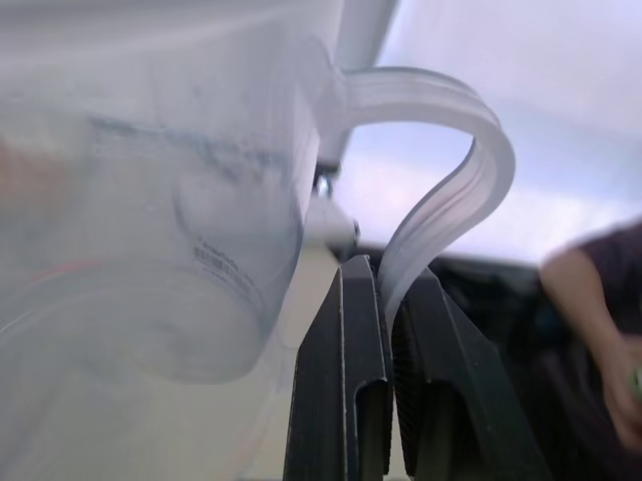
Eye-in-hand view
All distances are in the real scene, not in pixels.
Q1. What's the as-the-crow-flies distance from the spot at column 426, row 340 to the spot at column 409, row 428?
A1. 1.5cm

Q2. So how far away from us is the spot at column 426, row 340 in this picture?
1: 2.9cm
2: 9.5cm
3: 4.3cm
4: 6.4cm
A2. 4

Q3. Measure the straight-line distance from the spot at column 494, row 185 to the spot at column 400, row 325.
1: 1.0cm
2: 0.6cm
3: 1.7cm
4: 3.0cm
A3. 4

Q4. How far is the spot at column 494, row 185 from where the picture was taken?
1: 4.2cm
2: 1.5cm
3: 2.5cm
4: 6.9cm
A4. 4

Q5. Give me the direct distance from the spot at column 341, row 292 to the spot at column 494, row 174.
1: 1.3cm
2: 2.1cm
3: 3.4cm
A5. 3

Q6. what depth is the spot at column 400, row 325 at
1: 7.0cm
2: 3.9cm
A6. 1

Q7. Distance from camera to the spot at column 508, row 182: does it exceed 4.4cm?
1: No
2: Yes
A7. 2

